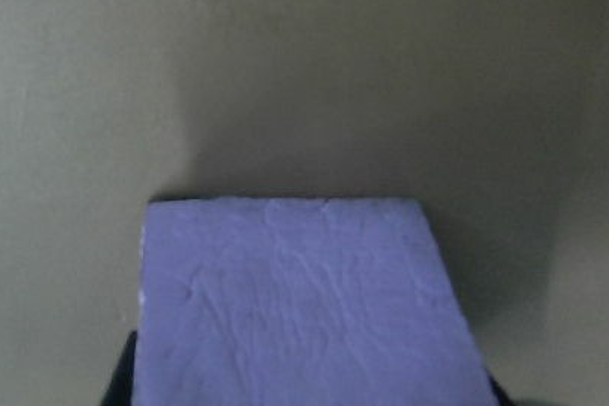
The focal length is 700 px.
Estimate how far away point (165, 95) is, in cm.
14.7
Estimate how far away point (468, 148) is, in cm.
15.3
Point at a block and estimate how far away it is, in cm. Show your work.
Location: (305, 337)
Edges: (139, 331), (469, 331)
Size in pixels = 469 − 139 = 330 px
True size ≈ 5.8 cm
Distance = focal length × true size / size in pixels = 700 × 5.8 / 330 = 12.3 cm
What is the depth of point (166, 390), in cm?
11.3
